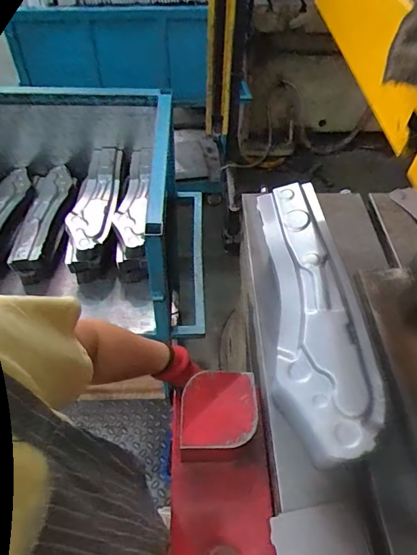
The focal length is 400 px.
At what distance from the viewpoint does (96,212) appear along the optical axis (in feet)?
4.230

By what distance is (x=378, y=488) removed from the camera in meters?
0.590

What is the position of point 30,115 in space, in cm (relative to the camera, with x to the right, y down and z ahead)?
(-61.6, -56.4, 139.7)

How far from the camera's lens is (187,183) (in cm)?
271.7

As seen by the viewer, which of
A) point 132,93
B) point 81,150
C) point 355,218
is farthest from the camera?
point 81,150

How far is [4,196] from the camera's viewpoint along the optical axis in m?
1.471

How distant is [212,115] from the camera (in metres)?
0.988

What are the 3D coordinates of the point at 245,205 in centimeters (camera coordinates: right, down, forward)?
(9.0, -17.6, 98.2)

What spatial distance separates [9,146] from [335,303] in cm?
134.5

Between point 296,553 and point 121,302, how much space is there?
0.894m

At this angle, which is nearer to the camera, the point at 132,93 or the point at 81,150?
the point at 132,93

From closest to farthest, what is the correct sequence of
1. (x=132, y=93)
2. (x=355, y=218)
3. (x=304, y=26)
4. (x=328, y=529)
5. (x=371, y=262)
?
(x=328, y=529)
(x=371, y=262)
(x=355, y=218)
(x=132, y=93)
(x=304, y=26)

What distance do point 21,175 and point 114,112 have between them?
45.8cm

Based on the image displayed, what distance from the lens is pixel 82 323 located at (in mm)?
483

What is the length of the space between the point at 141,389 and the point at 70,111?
1.094 meters

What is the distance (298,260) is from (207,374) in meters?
0.243

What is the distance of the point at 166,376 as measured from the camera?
24.16 inches

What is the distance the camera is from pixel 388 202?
99.5cm

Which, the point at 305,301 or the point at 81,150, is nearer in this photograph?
the point at 305,301

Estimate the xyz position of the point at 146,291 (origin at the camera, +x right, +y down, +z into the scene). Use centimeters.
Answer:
(-20.6, 4.6, 133.4)

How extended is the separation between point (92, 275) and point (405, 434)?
96.9 cm

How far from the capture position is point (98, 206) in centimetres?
130.3

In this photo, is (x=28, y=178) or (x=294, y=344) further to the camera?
(x=28, y=178)
